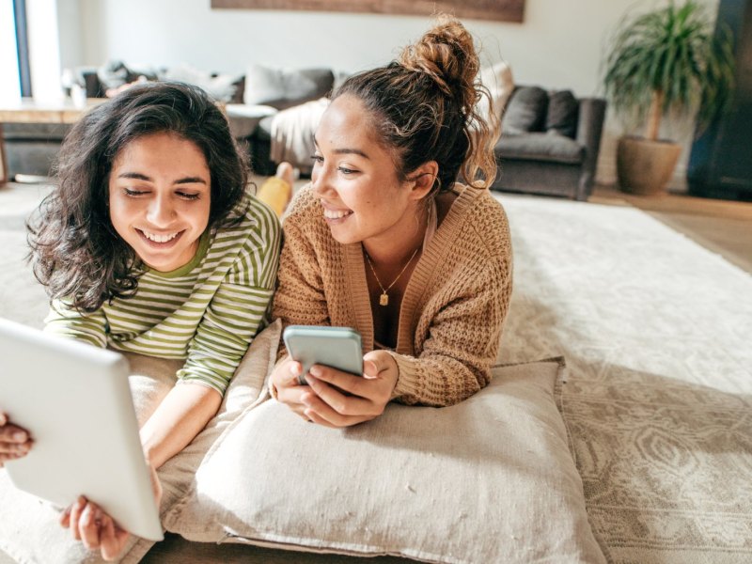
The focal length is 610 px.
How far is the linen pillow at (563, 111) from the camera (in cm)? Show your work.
Edge pixels: (566, 89), (566, 137)
Physical span ~ 35.8 cm
Span in the image = 137 - 89 = 48 px
Depth = focal length * physical span / span in the image = 610 * 35.8 / 48 = 455.0 cm
